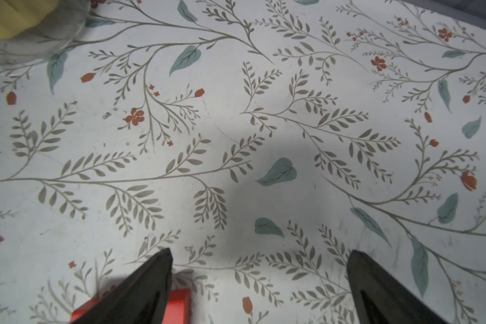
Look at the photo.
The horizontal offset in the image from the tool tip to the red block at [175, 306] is 5 cm left.
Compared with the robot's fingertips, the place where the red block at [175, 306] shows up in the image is lower.
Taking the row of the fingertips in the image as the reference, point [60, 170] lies above it.
